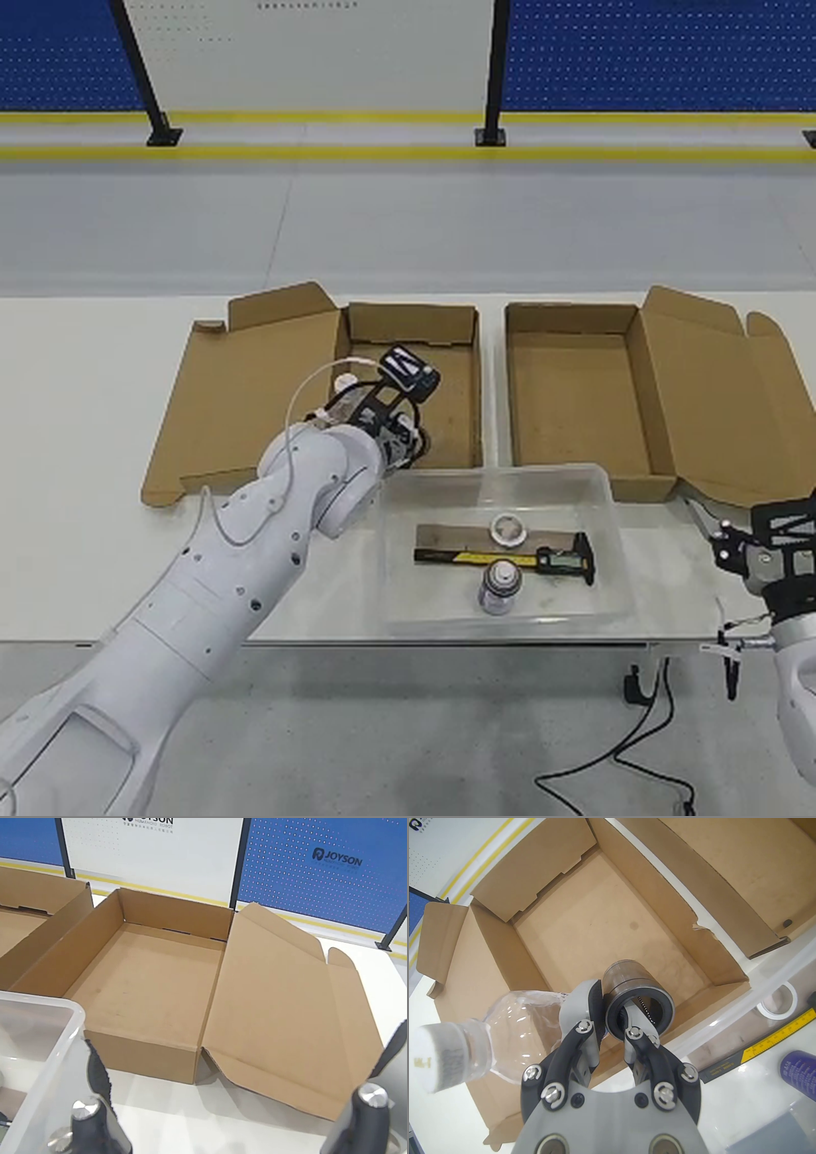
Tell me the distance from the viewpoint to the worktop seen at (222,1126). ~26.3 centimetres
Distance of the bin seen at (70,1015) from the lens? ~24.8 centimetres
Which of pixel (128,1039) and pixel (293,927) is at the greater distance from the camera? Pixel (293,927)
I want to know how far the bin seen at (70,1015) is from the worktop seen at (222,1126). ~18.5 centimetres
Can you tell if pixel (208,1059) is more than 10 centimetres away from the camera? Write 1 for yes and 0 for no. 1
What's the distance to pixel (277,839) from the camera position? ~210.0 centimetres
